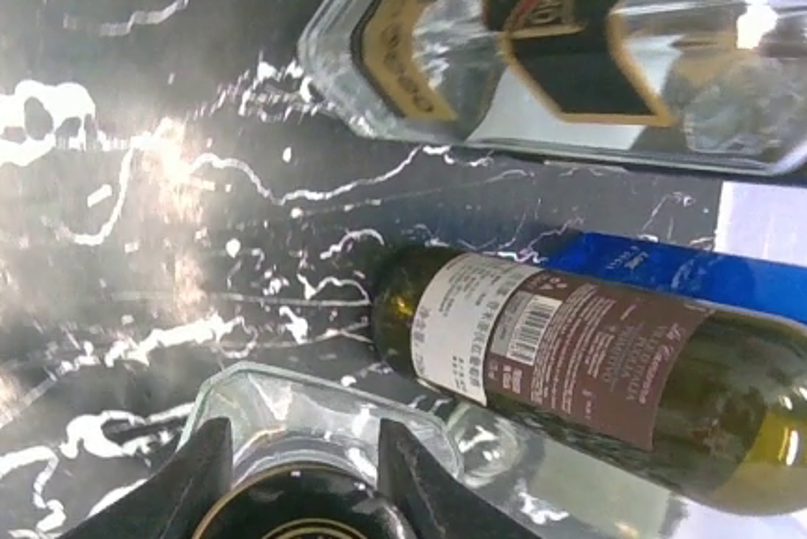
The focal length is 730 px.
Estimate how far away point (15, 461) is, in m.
0.291
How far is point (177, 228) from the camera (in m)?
0.307
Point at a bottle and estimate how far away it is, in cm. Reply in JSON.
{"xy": [731, 407], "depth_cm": 24.3}
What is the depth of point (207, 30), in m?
0.292
